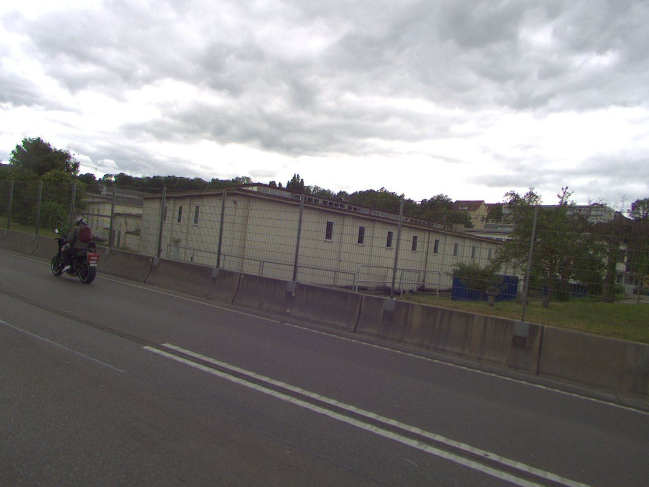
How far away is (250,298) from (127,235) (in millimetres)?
43476

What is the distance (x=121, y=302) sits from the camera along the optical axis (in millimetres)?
8560

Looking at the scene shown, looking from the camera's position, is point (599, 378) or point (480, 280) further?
point (480, 280)

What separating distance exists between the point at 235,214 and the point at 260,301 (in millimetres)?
17038

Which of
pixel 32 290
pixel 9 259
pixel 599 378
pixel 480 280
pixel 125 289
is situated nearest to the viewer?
pixel 599 378

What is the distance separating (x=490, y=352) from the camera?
24.8ft

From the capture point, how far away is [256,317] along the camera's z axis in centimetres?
889

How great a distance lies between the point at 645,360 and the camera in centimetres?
662

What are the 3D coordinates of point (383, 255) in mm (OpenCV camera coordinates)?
(5286, 1083, 36293)

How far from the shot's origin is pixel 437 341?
315 inches

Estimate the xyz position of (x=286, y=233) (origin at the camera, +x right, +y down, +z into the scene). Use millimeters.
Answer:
(-2796, -647, 29039)

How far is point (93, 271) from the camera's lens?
33.5 feet

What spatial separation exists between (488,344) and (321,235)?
24053 mm

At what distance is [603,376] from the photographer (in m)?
6.76

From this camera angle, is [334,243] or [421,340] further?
[334,243]

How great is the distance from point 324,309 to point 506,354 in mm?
3844

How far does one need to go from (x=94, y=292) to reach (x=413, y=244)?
32771mm

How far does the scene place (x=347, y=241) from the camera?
3308 centimetres

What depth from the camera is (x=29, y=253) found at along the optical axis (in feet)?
51.0

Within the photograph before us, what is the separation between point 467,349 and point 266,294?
193 inches

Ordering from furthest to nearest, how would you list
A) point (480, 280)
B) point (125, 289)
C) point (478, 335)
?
point (480, 280) → point (125, 289) → point (478, 335)

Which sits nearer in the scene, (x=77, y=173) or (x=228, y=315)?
(x=228, y=315)

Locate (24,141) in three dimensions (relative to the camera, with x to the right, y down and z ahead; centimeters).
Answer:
(-2418, -788, 3154)
